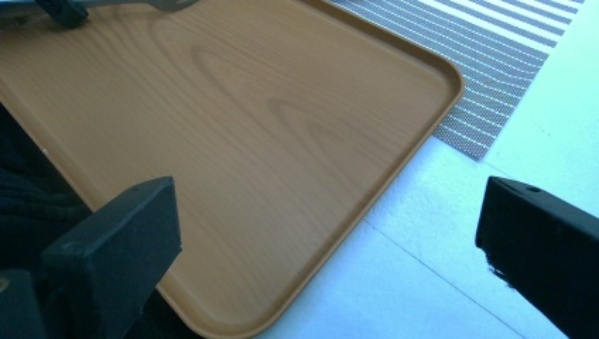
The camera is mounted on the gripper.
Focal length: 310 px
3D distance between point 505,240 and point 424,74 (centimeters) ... 21
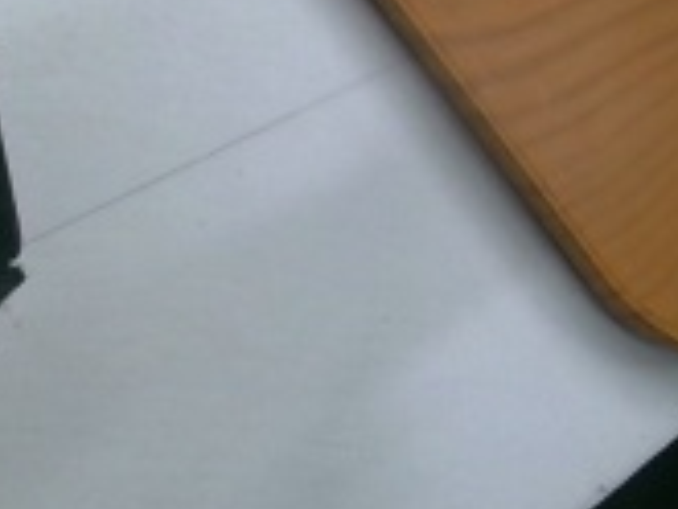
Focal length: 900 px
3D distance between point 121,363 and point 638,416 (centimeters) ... 11
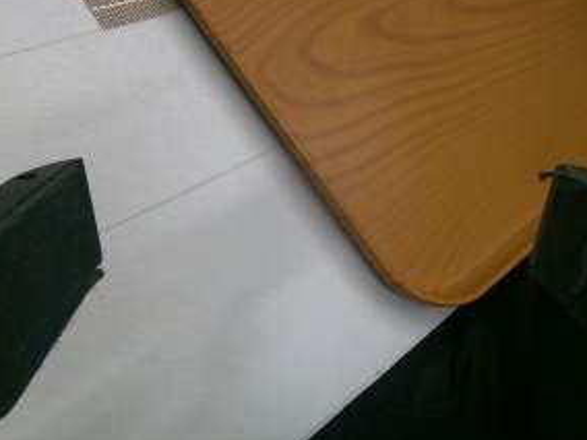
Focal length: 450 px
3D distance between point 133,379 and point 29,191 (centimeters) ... 10
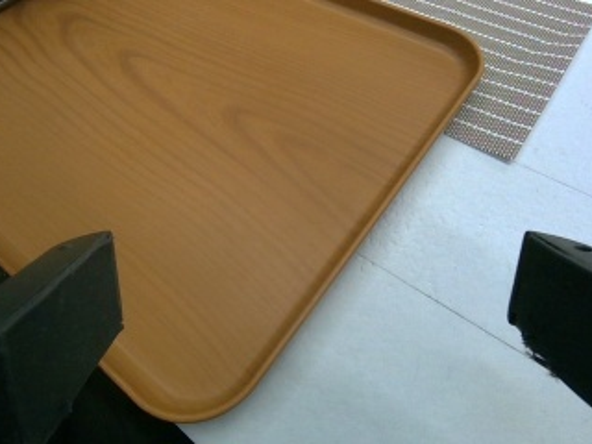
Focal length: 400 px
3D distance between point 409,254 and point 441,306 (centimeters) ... 3
